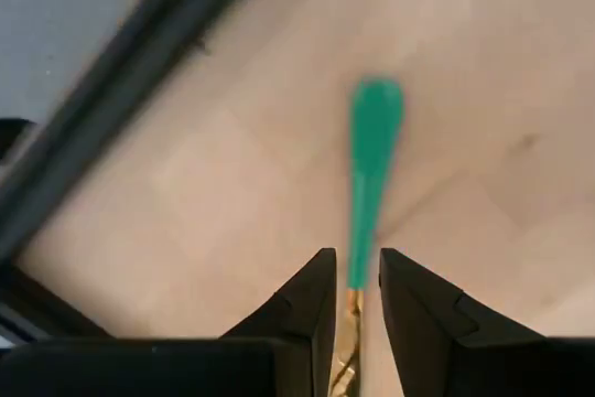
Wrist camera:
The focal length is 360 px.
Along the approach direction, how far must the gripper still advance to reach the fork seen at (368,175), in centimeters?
5.6 cm.

